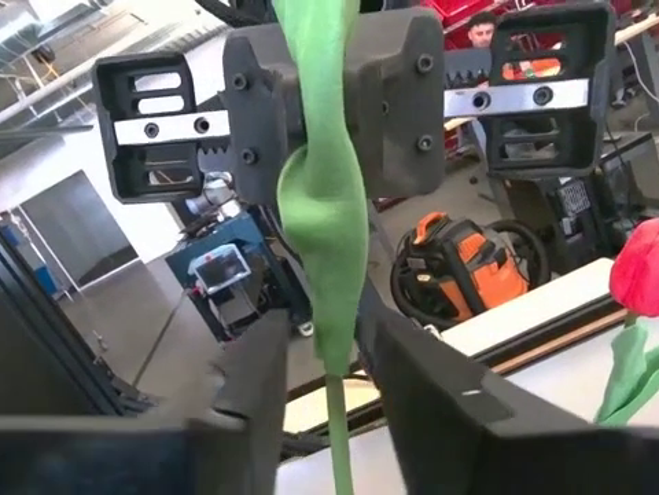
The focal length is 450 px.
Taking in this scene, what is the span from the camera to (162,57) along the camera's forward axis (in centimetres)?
16.4

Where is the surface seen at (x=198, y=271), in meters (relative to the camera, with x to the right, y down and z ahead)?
(-0.801, 0.147, 2.651)

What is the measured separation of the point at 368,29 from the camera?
13.7 centimetres

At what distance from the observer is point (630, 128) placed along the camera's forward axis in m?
3.32

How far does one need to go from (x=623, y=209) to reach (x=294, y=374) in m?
1.78

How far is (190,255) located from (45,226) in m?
2.62

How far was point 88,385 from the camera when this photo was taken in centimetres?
54.7

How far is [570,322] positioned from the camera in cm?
64.7

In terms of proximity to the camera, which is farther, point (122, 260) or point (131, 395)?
point (122, 260)

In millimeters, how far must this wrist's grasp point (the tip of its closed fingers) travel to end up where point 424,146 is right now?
69

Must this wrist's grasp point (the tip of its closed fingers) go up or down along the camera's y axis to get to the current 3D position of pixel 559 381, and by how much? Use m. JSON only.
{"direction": "down", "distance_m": 0.147}

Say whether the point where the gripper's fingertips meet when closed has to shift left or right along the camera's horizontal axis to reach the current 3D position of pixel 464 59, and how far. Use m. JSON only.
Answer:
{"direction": "right", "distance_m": 0.045}

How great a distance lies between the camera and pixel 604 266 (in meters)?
0.75

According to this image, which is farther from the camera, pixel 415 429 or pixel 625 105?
pixel 625 105

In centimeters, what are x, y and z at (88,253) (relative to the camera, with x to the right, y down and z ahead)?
(-252.9, 6.6, 445.6)

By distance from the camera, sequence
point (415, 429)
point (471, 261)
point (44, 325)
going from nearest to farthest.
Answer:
point (415, 429)
point (44, 325)
point (471, 261)

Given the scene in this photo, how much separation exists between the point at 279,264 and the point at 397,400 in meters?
2.81

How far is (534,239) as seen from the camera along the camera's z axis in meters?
2.12

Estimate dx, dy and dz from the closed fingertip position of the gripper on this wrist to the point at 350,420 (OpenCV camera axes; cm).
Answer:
(2.9, 23.6, 55.1)

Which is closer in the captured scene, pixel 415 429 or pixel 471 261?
pixel 415 429

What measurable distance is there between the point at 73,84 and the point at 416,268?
13.382ft

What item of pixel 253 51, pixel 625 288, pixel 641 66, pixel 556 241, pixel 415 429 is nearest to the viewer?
pixel 415 429

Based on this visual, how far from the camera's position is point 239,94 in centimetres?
14.4

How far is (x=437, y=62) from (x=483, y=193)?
3522 millimetres

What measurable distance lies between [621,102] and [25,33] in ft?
15.35

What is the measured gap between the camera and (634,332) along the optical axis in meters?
0.24

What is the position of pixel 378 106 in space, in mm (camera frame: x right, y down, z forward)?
(12, -36, 115)
